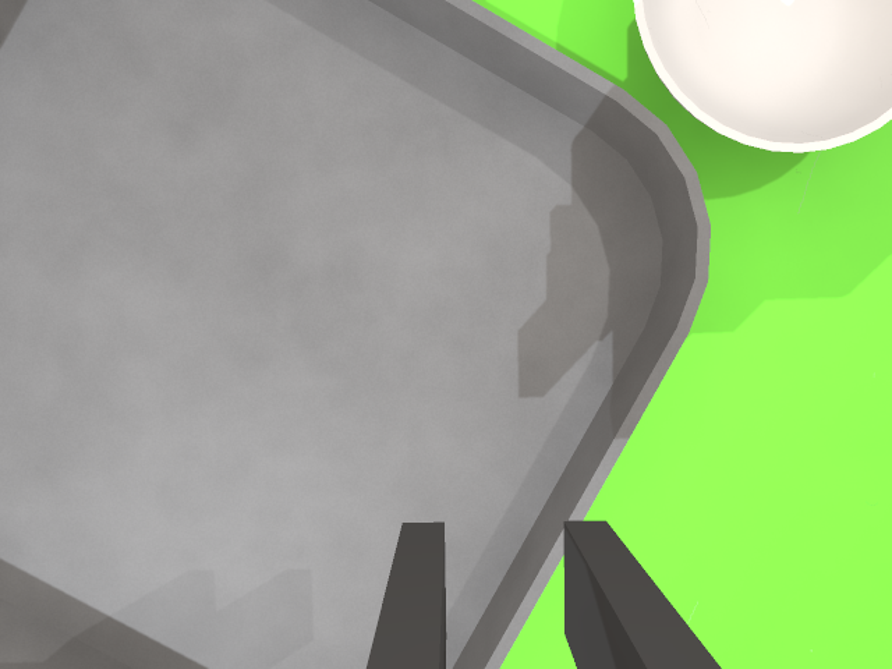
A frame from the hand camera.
Input: How far in the gripper's pointing direction does the tray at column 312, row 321 lie beyond the fingertips?
(A) 25mm (B) 144mm (C) 80mm (D) 44mm
Output: C
Input: How far ahead, along the approach direction, is the bowl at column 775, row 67 from the gripper fingers?
(A) 199mm (B) 86mm (C) 131mm (D) 57mm
Output: B
Input: Need to know: does aligning with the tray require a leftward move of the jaws?
(A) Yes (B) No
Output: A
Input: Advance the TCP 40mm along its approach direction: would it remain short of the spot at column 658, row 514?
(A) Yes (B) No
Output: A
